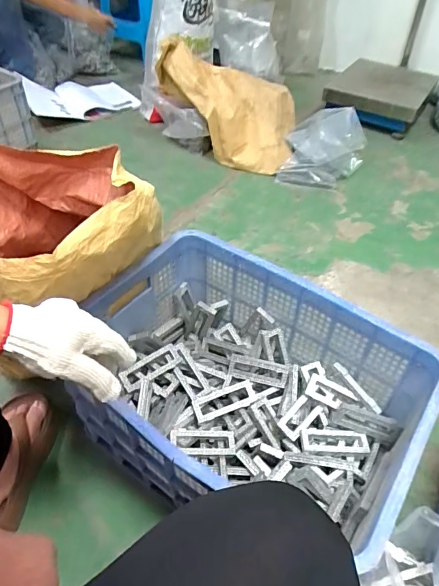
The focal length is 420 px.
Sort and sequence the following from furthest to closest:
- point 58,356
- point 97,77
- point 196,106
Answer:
point 97,77, point 196,106, point 58,356

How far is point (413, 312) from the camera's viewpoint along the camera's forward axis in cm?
106.0

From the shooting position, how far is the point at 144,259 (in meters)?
0.741

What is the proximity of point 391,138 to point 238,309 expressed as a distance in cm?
133.7

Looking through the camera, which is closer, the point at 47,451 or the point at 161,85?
the point at 47,451

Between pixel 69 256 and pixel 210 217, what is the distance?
842 millimetres

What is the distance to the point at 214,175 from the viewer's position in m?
1.553

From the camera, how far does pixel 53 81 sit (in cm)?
175.6

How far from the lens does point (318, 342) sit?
0.766 metres

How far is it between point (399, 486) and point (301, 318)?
1.120 ft

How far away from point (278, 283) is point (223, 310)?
166 millimetres

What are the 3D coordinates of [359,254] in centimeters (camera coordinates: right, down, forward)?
(40.3, -11.1, 120.4)

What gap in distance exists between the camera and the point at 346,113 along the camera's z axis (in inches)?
62.22

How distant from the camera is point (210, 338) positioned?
2.838 feet

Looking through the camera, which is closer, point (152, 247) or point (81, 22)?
point (152, 247)

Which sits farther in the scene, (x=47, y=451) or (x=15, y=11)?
(x=15, y=11)

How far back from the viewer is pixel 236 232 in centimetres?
126.4

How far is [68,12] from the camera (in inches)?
63.59

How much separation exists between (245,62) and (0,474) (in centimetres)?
199.2

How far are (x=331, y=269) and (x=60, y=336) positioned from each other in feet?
2.886

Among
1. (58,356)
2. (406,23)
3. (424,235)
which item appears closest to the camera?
(58,356)

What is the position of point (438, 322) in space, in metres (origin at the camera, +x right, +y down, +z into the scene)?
(0.553, 0.076, 1.044)

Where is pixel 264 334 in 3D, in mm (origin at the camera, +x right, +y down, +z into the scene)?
(85, 79, 793)
